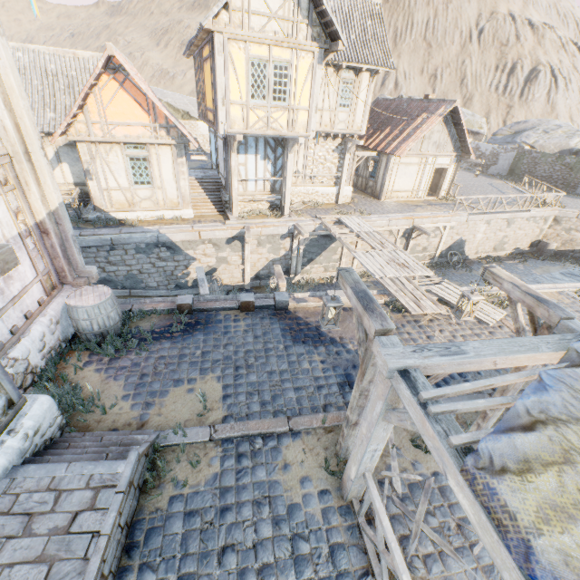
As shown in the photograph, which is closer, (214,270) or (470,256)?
(214,270)

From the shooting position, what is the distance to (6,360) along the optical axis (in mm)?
5141

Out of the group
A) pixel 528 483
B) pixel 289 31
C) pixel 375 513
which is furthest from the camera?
pixel 289 31

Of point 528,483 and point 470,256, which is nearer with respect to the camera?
point 528,483

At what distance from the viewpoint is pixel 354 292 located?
405 cm

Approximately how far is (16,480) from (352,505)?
466 centimetres

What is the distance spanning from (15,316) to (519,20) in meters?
89.2

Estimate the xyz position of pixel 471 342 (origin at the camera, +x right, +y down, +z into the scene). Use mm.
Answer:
(2047, 587, 3268)

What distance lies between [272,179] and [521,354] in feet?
46.3

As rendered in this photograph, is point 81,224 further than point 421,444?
Yes

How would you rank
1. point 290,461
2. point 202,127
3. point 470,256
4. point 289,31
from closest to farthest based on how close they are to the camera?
point 290,461 < point 289,31 < point 470,256 < point 202,127

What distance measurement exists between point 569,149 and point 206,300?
40.6 metres

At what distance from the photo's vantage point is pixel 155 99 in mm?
10867

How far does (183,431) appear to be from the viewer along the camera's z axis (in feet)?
16.8

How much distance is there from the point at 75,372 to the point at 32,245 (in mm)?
2835

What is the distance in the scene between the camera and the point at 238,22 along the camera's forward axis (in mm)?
9820

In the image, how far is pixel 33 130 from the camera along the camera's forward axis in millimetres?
5961

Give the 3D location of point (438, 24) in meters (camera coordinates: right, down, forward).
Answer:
(29.35, -52.68, 57.44)

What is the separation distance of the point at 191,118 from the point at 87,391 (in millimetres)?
34654

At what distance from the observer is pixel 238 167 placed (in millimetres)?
14273

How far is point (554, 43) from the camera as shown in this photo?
177 feet

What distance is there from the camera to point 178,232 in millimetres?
12852

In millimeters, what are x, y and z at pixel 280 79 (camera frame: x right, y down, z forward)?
(-365, -8089, 11133)
